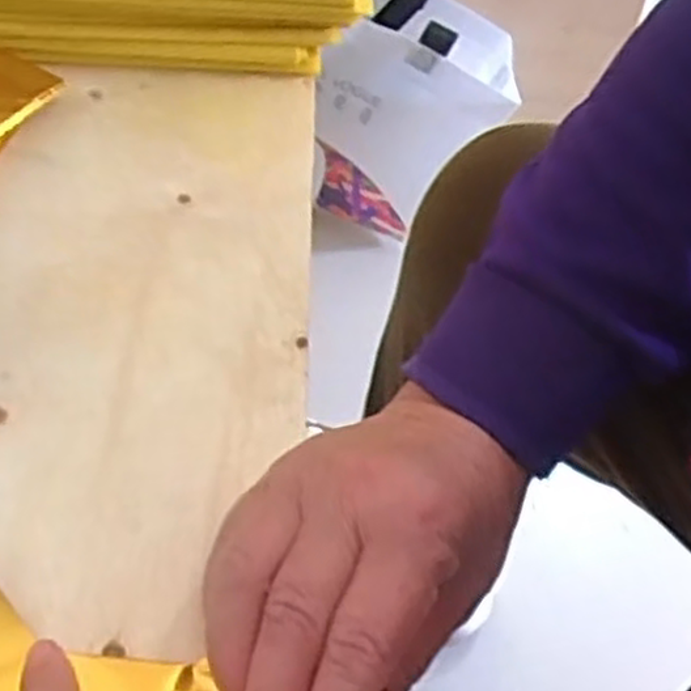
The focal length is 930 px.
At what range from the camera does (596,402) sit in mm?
324

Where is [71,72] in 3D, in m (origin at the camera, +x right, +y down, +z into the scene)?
(-0.151, -0.150, 0.497)

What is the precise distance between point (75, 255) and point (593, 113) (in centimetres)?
22.7

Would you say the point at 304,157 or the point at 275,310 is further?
the point at 304,157

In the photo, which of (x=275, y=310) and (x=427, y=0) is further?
(x=427, y=0)

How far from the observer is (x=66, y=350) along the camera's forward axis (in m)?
0.37

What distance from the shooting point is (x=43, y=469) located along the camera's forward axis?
0.33m

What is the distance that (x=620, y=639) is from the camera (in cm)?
69.3

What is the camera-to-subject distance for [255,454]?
0.34 m

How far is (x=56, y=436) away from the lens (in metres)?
0.34

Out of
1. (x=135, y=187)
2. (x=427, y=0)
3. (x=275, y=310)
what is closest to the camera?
(x=275, y=310)

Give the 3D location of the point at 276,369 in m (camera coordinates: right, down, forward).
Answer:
(-0.028, 0.009, 0.371)

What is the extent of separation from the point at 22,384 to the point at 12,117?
0.15 meters

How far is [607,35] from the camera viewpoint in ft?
3.19

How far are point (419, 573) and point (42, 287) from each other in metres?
0.22

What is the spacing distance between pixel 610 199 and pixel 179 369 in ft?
0.58

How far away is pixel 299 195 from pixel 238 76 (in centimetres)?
11.0

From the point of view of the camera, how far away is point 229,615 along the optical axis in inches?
10.49

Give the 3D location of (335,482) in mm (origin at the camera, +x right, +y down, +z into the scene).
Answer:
(-3, 40, 279)

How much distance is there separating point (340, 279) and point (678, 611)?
50.5 centimetres

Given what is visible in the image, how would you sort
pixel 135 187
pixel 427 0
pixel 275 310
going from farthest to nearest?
pixel 427 0 → pixel 135 187 → pixel 275 310

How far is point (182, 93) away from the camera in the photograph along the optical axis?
19.76 inches
